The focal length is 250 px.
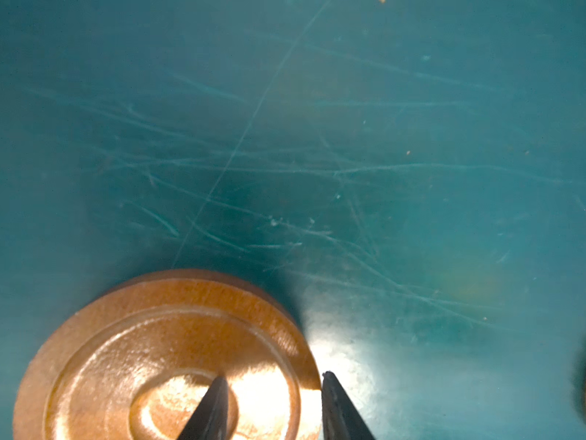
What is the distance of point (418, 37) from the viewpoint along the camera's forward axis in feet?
0.327

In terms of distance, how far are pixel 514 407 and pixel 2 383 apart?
0.239 metres

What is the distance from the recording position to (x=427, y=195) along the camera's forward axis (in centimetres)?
10.9

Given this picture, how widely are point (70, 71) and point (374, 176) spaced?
108 millimetres

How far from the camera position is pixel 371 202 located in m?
0.103

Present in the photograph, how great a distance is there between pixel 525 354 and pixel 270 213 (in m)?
0.151

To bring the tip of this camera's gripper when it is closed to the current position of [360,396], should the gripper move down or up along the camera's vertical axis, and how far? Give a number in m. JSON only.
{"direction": "down", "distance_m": 0.019}

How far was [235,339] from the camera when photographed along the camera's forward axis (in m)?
0.087

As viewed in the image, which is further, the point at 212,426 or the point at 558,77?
the point at 558,77

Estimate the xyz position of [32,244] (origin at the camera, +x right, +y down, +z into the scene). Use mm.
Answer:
(-88, 7, 76)

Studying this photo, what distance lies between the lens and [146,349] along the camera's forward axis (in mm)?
82

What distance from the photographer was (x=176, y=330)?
8.3 cm

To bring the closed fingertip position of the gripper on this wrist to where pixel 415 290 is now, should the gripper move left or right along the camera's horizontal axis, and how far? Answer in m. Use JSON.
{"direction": "right", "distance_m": 0.062}

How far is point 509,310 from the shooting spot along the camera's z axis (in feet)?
0.415

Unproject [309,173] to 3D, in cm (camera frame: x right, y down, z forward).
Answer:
(0.6, -1.6, 9.6)

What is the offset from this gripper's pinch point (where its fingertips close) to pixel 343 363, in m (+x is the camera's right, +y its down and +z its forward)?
(0.030, 0.002, 0.020)

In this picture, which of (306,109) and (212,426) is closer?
(212,426)

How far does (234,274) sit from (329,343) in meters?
0.051

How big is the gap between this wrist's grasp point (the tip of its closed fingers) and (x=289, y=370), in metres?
0.008

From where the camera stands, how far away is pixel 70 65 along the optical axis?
0.075 meters

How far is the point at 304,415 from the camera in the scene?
93mm

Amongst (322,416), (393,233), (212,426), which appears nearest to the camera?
(212,426)

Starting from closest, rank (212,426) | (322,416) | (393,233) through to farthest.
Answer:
1. (212,426)
2. (322,416)
3. (393,233)

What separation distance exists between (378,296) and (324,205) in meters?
0.046

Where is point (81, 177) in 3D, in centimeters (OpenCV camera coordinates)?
(-7.1, -1.3, 7.8)

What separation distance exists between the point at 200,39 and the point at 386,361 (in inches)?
5.55
